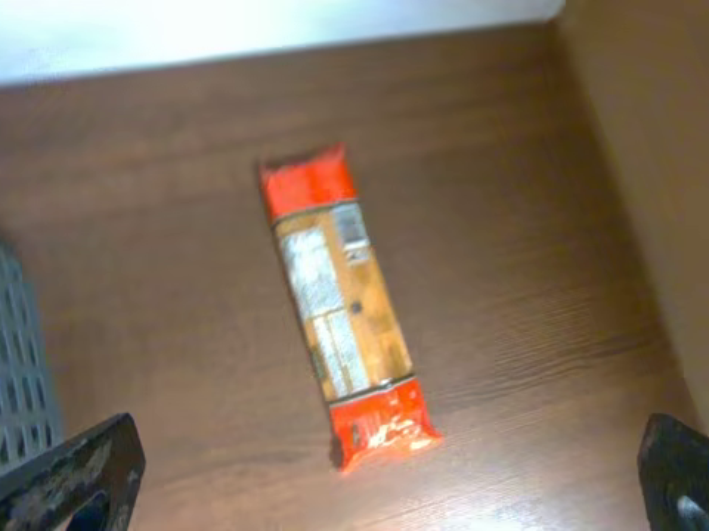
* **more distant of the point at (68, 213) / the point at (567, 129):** the point at (567, 129)
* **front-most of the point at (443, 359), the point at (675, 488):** the point at (675, 488)
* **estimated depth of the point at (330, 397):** 44.3 centimetres
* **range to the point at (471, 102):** 54.9 centimetres
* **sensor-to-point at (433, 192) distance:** 51.9 centimetres
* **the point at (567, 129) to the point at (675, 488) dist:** 55.6 centimetres
